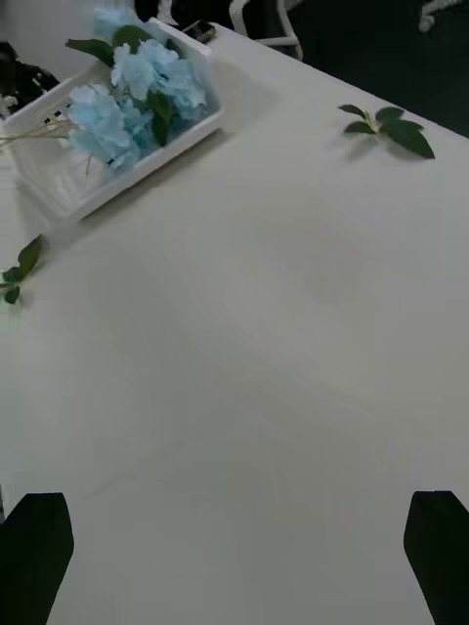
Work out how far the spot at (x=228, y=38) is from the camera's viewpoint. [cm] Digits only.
86.2

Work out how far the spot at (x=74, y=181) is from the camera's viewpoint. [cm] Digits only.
73.0

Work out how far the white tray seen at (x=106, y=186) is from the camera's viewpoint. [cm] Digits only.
63.1

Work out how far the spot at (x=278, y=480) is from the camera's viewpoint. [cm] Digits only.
35.8

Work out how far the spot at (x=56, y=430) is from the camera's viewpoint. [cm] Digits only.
46.7

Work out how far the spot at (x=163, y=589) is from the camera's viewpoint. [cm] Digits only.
34.3

